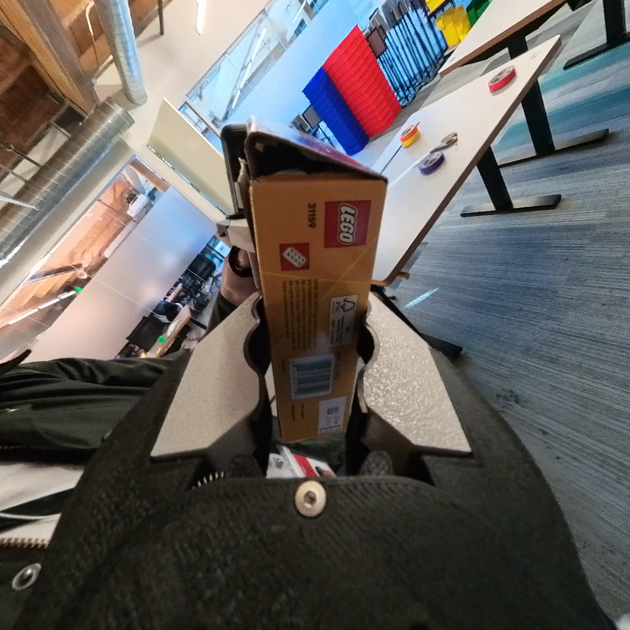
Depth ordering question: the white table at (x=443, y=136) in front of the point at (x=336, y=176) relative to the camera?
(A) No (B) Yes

(A)

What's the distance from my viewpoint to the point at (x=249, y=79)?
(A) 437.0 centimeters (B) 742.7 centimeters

(A)

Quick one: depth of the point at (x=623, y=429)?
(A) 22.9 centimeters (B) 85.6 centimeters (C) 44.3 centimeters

(B)

